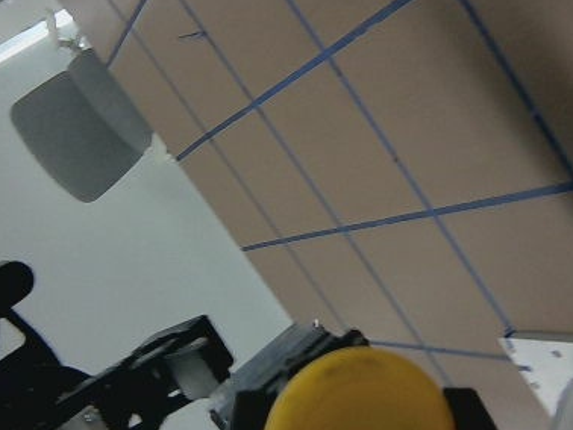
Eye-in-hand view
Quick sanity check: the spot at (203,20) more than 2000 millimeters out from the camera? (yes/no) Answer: No
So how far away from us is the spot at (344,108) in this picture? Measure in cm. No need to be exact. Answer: About 89 centimeters
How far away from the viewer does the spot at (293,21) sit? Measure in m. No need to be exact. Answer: About 0.85 meters
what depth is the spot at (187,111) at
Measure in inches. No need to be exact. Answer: About 50 inches
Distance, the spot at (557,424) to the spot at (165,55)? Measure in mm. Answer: About 822 millimeters
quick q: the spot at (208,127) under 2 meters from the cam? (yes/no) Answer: Yes
